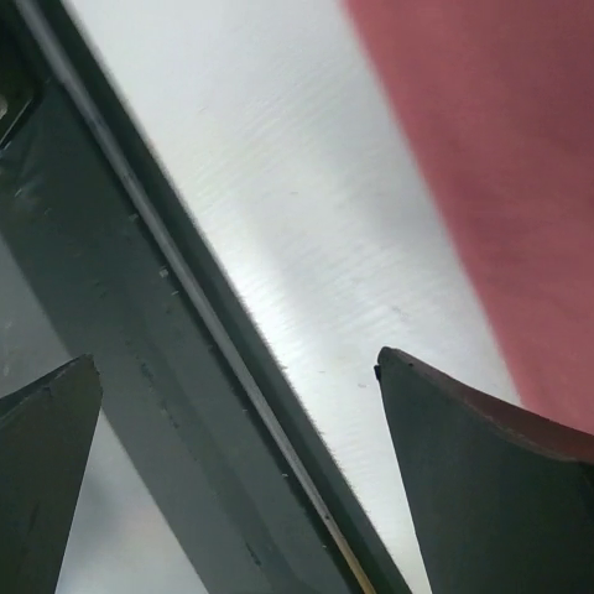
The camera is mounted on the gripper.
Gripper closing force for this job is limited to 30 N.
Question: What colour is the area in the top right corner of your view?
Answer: Pinkish red

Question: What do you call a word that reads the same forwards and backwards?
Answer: A word that reads the same in both directions is called a palindrome.

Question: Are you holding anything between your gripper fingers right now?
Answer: No

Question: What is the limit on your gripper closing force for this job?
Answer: 30 N

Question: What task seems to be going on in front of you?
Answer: Unclear; the open gripper isn't holding anything

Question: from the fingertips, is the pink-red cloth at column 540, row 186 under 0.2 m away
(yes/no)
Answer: yes

